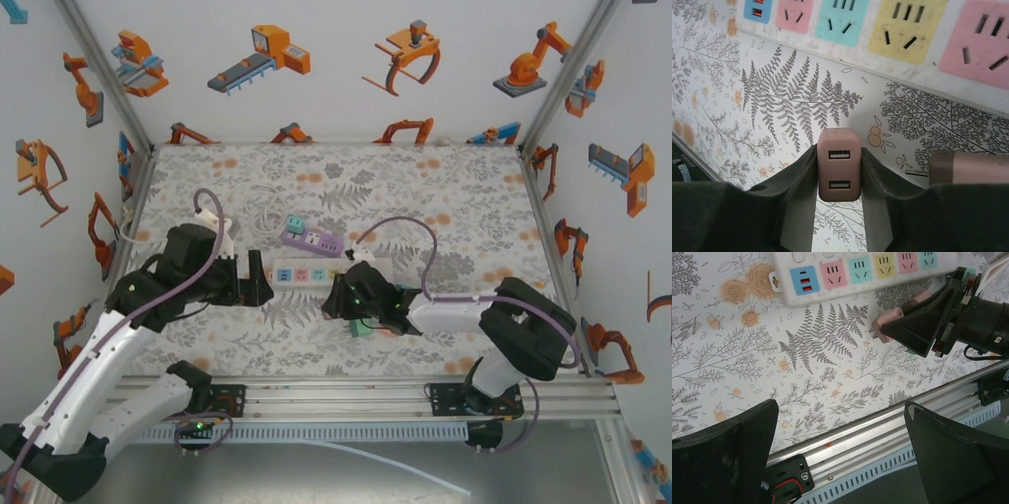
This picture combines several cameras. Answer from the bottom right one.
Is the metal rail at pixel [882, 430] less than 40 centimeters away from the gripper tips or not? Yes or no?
yes
